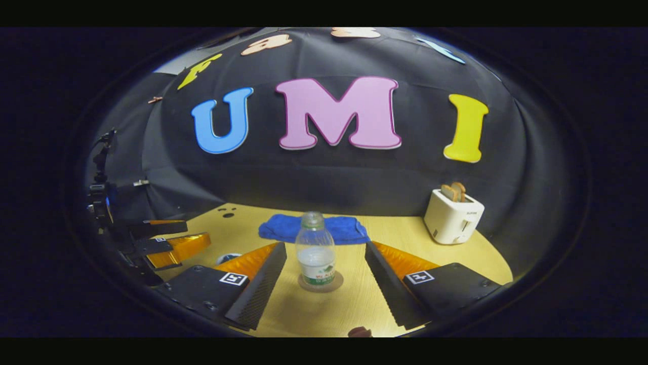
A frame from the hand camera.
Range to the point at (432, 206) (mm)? approximately 494 mm
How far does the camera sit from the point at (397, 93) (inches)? approximately 13.0 in
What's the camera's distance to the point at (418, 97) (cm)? approximately 31.3 cm
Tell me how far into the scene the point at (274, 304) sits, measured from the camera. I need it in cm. approximately 21.8 cm
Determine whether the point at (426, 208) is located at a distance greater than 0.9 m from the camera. no
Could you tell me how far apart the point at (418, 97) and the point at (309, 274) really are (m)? approximately 0.634 m
